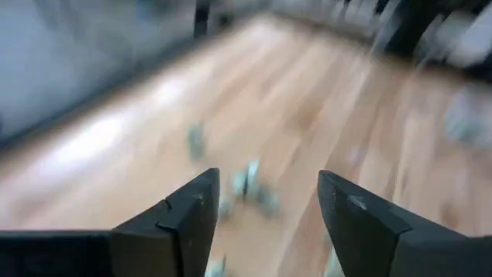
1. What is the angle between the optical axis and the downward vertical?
44 degrees
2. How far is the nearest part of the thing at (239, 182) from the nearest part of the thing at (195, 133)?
5cm
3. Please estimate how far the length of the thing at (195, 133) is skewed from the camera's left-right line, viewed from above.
84 degrees
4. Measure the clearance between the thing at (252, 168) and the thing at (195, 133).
6cm
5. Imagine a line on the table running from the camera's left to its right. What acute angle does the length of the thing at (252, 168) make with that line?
80 degrees
